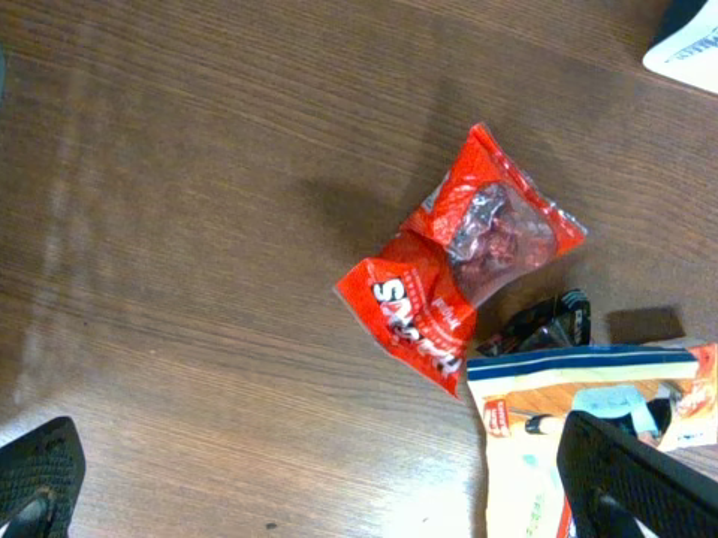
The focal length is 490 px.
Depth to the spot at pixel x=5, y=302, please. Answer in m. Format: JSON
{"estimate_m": 0.326}
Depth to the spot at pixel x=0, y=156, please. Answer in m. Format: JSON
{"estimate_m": 0.312}
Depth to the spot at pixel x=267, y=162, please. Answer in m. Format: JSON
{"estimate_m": 0.329}
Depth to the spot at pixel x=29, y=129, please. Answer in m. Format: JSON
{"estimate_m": 0.311}
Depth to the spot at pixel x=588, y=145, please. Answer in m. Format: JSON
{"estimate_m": 0.346}
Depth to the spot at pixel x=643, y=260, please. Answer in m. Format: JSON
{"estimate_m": 0.362}
